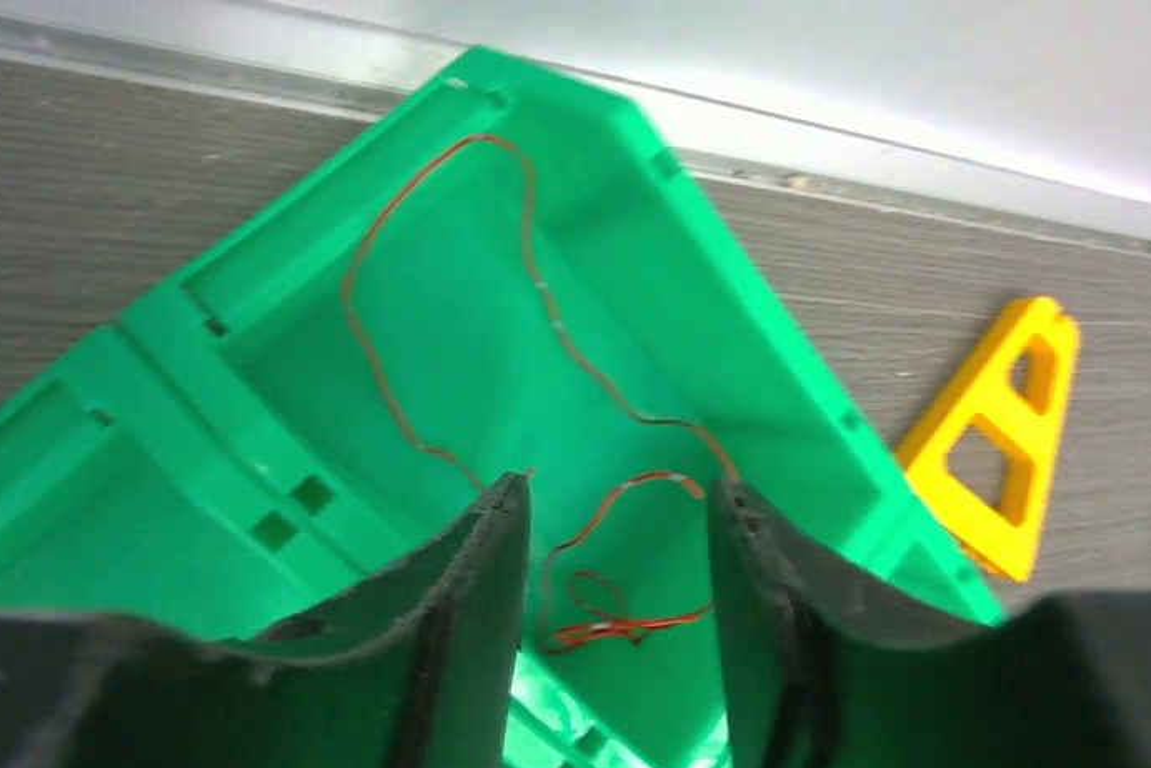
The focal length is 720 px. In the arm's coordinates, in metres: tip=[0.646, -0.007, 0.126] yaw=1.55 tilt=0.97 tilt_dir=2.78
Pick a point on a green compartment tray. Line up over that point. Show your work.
Green compartment tray: pixel (222, 395)
Going straight down, the gripper lands at: (497, 463)
Offset right in the picture: about -0.075 m
Offset up in the picture: about 0.019 m
Picture right, in the arm's axes = (cos(yaw), sin(yaw)) = (cos(1.55), sin(1.55)) = (0.021, 1.000)
Picture up, in the arm's axes = (-sin(yaw), cos(yaw)) = (-1.000, 0.021)
Move = offset right * picture right + offset up * picture up = -0.075 * (0.021, 1.000) + 0.019 * (-1.000, 0.021) = (-0.021, -0.075) m
Goal = tip + move = (0.646, -0.007) + (-0.021, -0.075) = (0.625, -0.082) m
Length of the move = sqrt((-0.021)^2 + (-0.075)^2) = 0.078 m
Lined up before the move (within 0.02 m)? 0.078 >= 0.02, so no
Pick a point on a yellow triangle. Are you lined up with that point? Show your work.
Yellow triangle: pixel (981, 400)
Going straight down, the gripper lands at: (497, 463)
Offset right in the picture: about 0.218 m
Offset up in the picture: about 0.023 m
Picture right, in the arm's axes = (cos(yaw), sin(yaw)) = (cos(1.55), sin(1.55)) = (0.021, 1.000)
Picture up, in the arm's axes = (-sin(yaw), cos(yaw)) = (-1.000, 0.021)
Move = offset right * picture right + offset up * picture up = 0.218 * (0.021, 1.000) + 0.023 * (-1.000, 0.021) = (-0.018, 0.218) m
Goal = tip + move = (0.646, -0.007) + (-0.018, 0.218) = (0.628, 0.211) m
Length of the move = sqrt((-0.018)^2 + 0.218^2) = 0.219 m
Lined up (within 0.02 m)? 0.219 >= 0.02, so no
